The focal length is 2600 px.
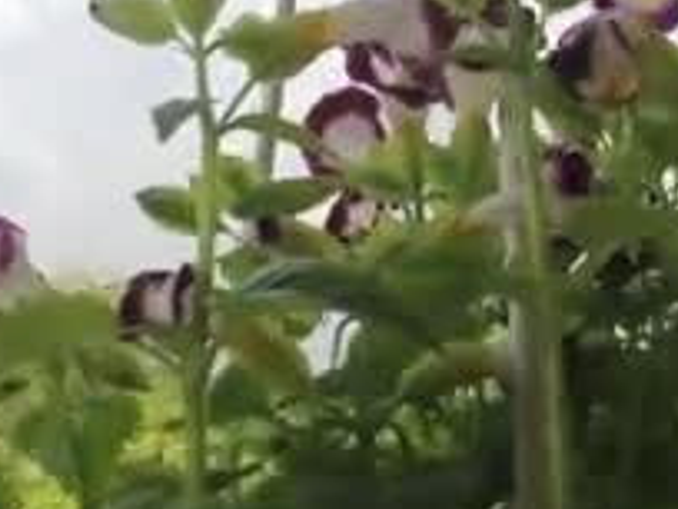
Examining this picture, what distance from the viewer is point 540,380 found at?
0.75 meters

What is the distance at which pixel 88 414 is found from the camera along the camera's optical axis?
841mm

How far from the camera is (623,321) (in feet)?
2.67

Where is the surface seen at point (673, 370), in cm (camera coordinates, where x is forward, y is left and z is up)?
(79, -10, -4)

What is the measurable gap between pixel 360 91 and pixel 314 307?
0.72 feet

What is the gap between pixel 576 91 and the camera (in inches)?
30.4

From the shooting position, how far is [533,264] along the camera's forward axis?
0.76 metres

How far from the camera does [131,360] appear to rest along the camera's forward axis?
0.86 m

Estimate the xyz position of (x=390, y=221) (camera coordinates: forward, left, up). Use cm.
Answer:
(93, -2, 1)

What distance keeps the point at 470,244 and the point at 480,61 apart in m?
0.07

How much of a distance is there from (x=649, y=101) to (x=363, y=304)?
0.12m

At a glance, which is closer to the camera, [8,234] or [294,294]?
[294,294]

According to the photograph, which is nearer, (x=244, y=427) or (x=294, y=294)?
(x=294, y=294)

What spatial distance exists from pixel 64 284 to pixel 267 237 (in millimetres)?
72

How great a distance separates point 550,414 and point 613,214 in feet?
0.20

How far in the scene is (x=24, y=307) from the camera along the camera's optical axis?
748 mm

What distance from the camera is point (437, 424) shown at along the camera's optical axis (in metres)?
0.88

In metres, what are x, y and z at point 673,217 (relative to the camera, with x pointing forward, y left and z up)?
(0.75, -0.10, 0.01)

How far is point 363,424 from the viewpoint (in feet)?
2.72

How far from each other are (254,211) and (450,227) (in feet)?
0.22
